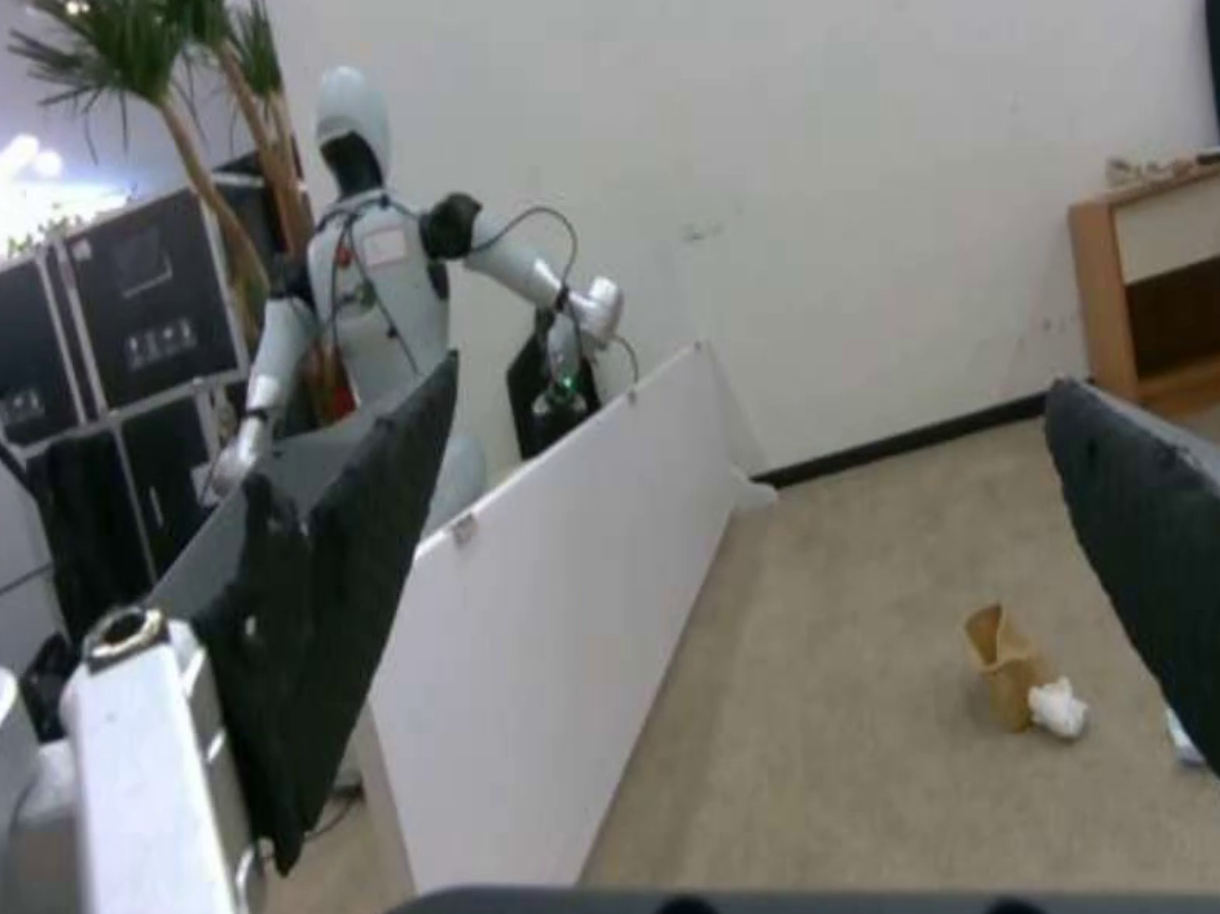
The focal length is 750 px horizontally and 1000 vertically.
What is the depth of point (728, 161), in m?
2.244
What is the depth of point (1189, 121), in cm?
203.6
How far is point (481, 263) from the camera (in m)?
1.598
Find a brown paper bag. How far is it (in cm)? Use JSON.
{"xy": [1010, 664], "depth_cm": 99.6}
